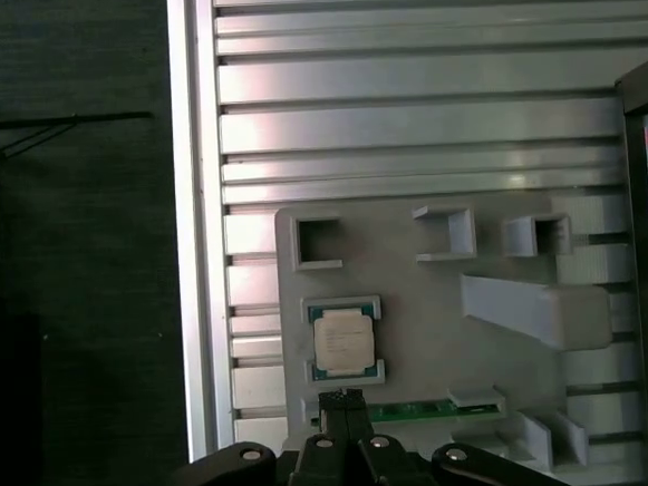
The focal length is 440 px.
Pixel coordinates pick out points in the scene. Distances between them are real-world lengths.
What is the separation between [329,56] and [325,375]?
0.815 ft

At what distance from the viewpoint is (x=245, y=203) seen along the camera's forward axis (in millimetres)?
348

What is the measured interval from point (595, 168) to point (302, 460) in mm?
359

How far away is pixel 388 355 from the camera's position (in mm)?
342

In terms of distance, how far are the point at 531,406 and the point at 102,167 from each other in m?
1.18

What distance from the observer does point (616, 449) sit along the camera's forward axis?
0.35 metres

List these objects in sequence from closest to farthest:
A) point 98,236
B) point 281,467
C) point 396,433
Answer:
point 281,467
point 396,433
point 98,236

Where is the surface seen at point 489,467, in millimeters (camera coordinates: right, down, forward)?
(39, 53, 104)

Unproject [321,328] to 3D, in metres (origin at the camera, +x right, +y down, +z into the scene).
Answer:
(-0.002, 0.062, 0.325)

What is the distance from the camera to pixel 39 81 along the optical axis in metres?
1.19

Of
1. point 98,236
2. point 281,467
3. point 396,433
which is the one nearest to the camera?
point 281,467

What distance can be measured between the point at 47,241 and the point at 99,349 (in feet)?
1.06

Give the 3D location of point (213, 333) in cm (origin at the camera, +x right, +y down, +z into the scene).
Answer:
(-8.6, 7.1, 34.4)

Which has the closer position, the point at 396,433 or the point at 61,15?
the point at 396,433

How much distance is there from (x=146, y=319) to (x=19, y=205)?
18.28 inches

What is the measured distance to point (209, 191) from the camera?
34.7cm

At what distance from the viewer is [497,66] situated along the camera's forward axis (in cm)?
35.7

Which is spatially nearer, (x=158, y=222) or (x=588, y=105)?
(x=588, y=105)

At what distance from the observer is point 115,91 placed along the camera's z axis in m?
1.19

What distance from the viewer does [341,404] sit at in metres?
0.15

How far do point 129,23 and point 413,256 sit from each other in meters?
1.22

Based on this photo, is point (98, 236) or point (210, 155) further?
point (98, 236)

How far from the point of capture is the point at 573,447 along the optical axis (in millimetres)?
315
